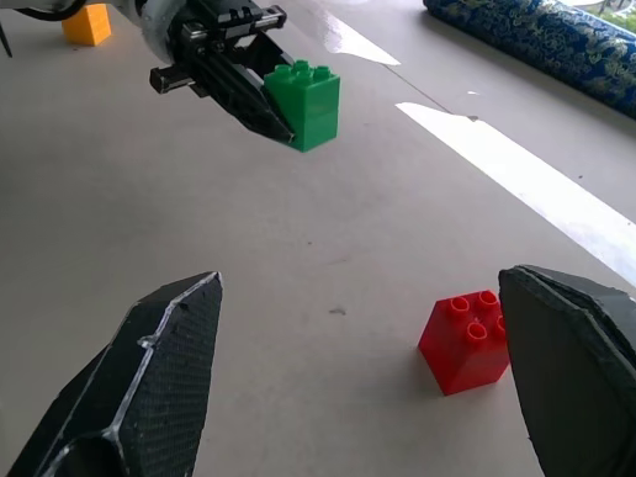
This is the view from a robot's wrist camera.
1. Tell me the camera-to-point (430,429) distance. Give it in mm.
218 millimeters.
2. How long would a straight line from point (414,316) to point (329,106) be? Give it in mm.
124 millimeters.
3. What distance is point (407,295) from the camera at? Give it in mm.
271 millimeters.
